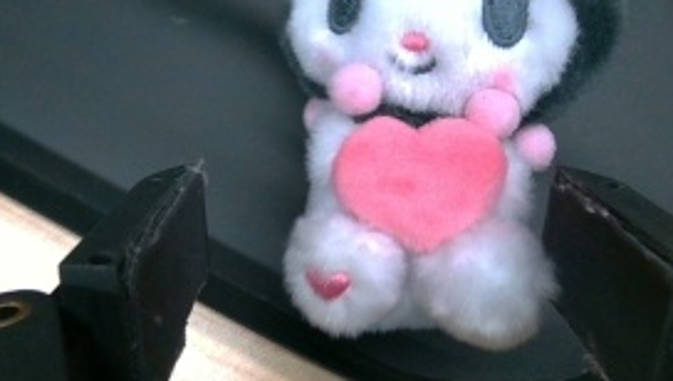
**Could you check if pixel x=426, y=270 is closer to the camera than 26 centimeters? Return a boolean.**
True

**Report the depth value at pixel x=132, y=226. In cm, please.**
Roughly 7.6 centimeters.

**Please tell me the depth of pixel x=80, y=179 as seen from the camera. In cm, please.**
Roughly 14.5 centimeters.

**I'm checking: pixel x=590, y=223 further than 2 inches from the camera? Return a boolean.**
True

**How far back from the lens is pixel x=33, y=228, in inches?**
Roughly 5.8 inches.

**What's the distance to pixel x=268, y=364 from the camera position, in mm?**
Roughly 145 millimeters.

